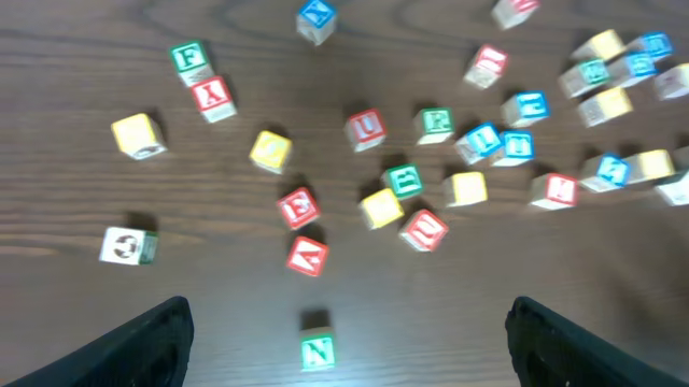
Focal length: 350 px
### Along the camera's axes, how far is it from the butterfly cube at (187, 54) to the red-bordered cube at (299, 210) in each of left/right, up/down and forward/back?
111 mm right, 152 mm down, 11 mm back

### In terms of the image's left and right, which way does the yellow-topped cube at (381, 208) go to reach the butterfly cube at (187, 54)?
Left

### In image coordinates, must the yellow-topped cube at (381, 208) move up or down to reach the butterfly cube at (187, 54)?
Up

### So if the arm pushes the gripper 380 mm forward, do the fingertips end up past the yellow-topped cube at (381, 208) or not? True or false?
True

